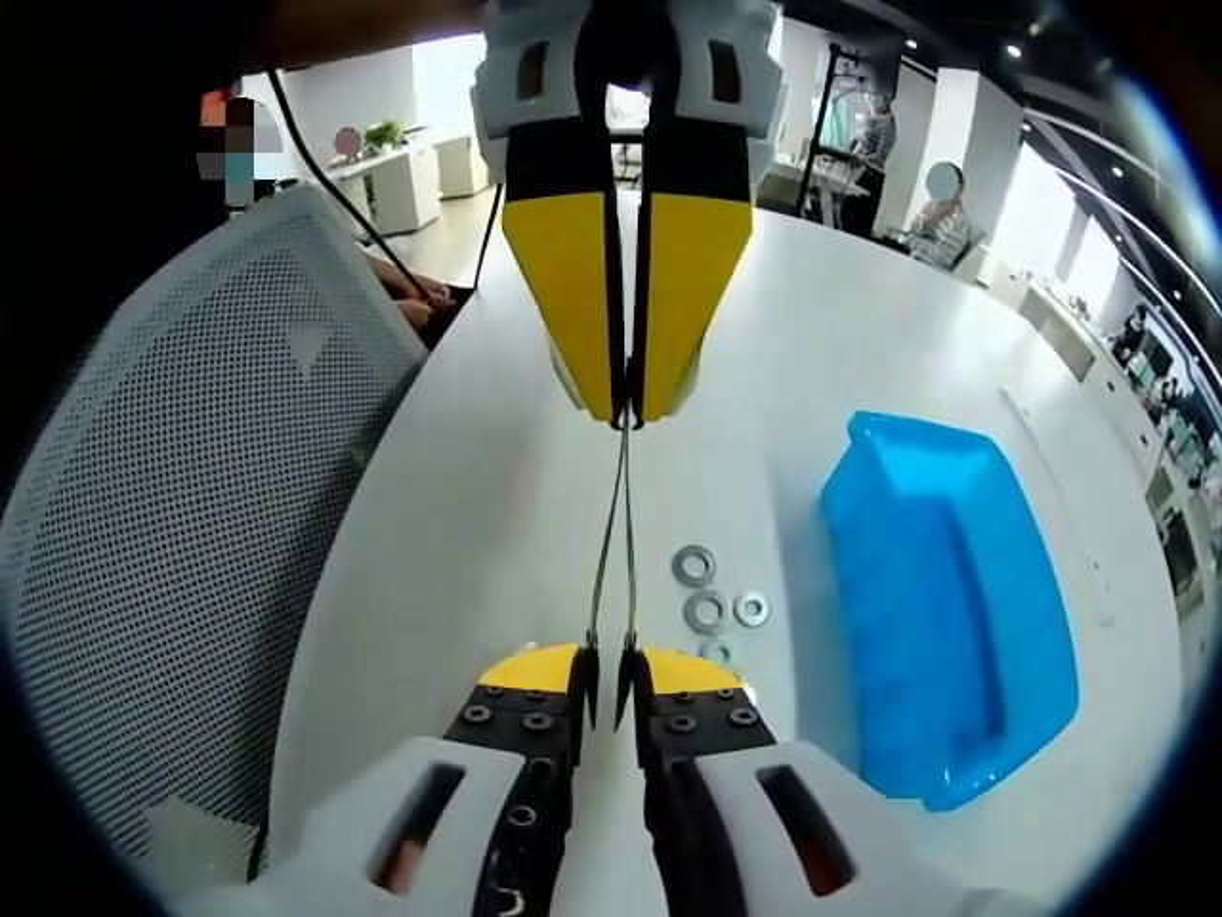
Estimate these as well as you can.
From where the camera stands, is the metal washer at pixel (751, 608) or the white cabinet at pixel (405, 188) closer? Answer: The metal washer
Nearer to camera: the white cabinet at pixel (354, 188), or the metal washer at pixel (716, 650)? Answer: The metal washer
